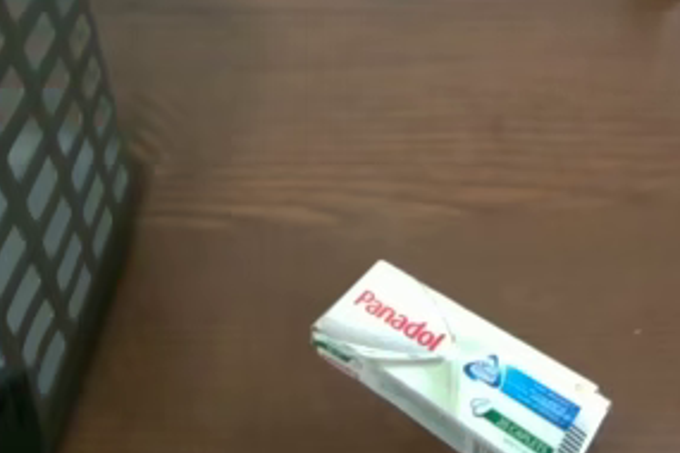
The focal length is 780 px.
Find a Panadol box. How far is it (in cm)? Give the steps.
Location: (487, 394)
Edge pixels: (427, 427), (496, 327)
Span in the image = √((496 − 427)² + (427 − 327)²) = 121 px
True span ≈ 5.3 cm
Distance = focal length × true span ÷ span in the image = 780 × 5.3 ÷ 121 = 34.2 cm
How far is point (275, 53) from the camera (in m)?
0.556
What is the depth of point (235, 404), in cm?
35.7
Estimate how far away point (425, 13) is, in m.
0.581
